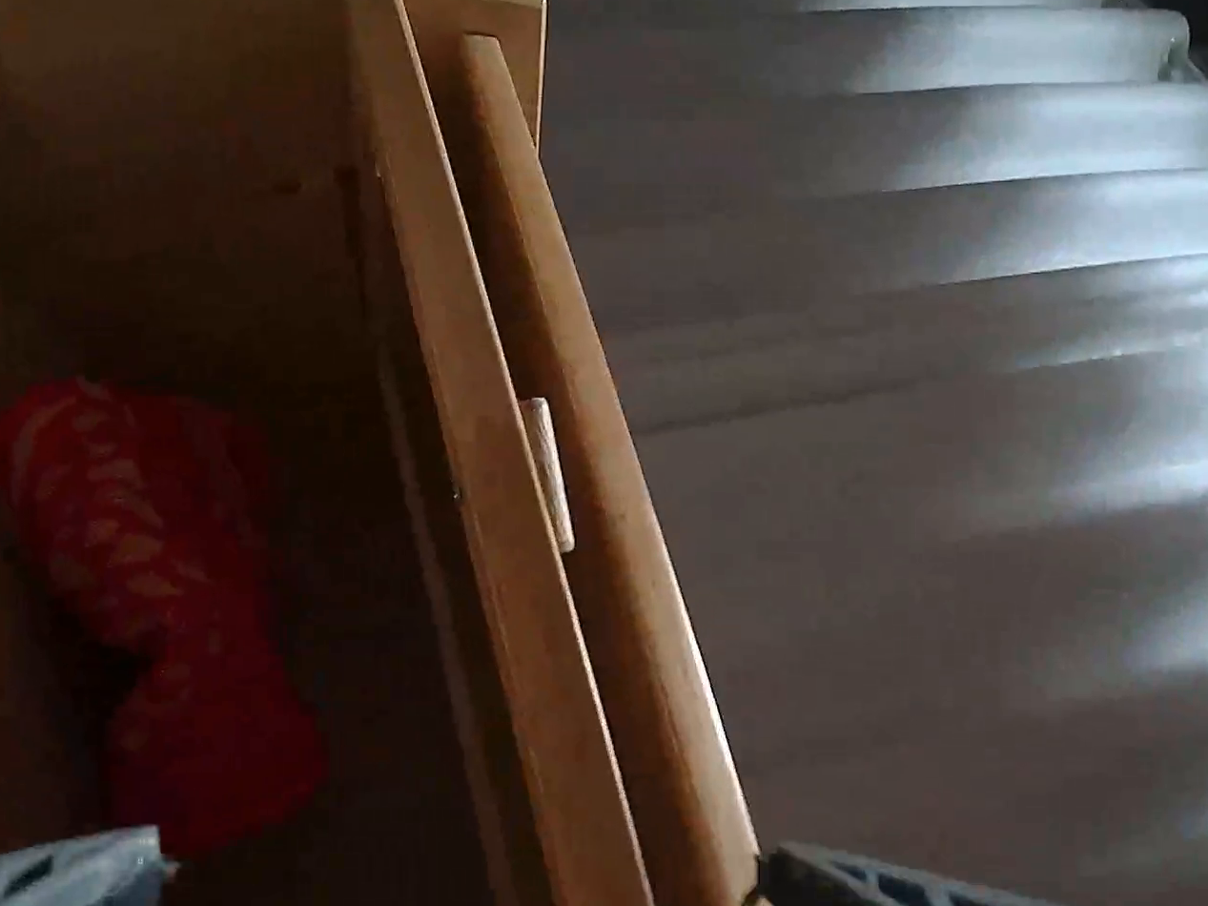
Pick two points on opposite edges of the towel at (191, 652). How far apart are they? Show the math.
Physical span ≈ 16.8 cm
Edge pixels: (95, 381), (255, 833)
Apparent span = √((255 - 95)² + (833 - 381)²) = 479 px
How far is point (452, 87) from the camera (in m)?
0.319
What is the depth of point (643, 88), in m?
1.531
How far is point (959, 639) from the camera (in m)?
1.182
